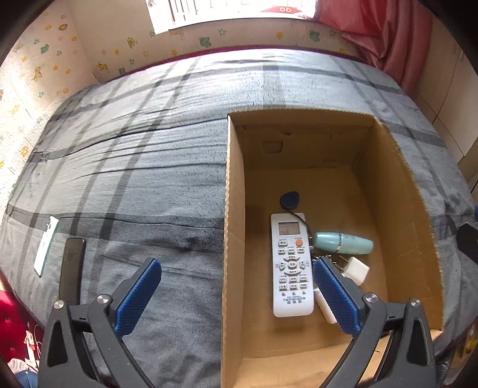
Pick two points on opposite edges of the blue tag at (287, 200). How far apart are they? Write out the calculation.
True span ≈ 3.0 cm
Edge pixels: (279, 202), (299, 199)
Span in pixels = √((299 − 279)² + (202 − 199)²) = 20 px
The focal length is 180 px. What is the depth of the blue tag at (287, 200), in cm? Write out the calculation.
Depth = focal length × true span / span in pixels = 180 × 3.0 / 20 = 27.0 cm
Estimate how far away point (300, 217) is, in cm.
23.4
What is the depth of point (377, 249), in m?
0.21
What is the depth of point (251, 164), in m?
0.29
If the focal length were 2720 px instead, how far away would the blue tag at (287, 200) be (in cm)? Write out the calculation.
Depth = focal length × true span / span in pixels = 2720 × 3.0 / 20 = 408.0 cm
